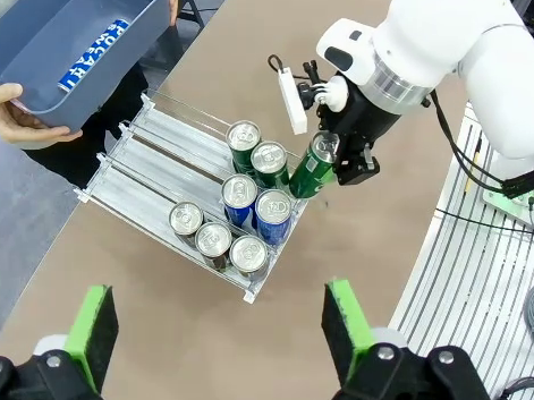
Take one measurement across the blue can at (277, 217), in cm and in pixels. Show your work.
True span ~ 4.7 cm
Opposite edges: (256, 216), (290, 218)
Span in the image = sqrt((290 - 256)**2 + (218 - 216)**2) = 34 px
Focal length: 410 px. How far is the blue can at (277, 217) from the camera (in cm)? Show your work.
Depth = focal length * true span / span in the image = 410 * 4.7 / 34 = 56.7 cm
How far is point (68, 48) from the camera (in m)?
0.602
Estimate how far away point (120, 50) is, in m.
0.540
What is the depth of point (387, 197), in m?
0.689
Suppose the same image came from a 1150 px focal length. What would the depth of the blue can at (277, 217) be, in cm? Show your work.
Depth = focal length * true span / span in the image = 1150 * 4.7 / 34 = 159.0 cm
